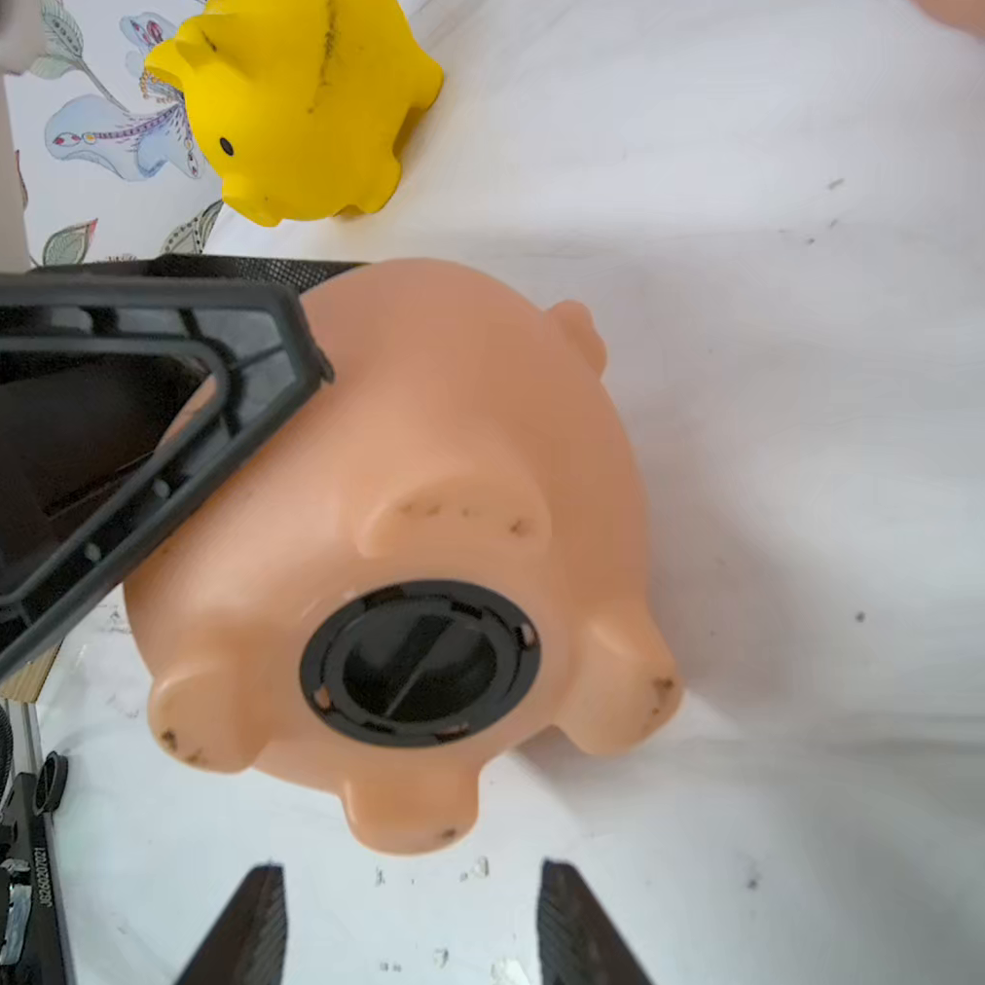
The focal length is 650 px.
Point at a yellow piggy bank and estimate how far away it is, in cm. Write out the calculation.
Position in the image: (300, 70)
Endpoints: (202, 151), (409, 28)
Span in pixels = √((409 − 202)² + (151 − 28)²) = 241 px
Actual span ≈ 10.6 cm
Depth = focal length × actual span ÷ span in pixels = 650 × 10.6 ÷ 241 = 28.6 cm
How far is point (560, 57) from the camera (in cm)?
24.7
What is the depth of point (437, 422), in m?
0.097
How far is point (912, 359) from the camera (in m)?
0.127
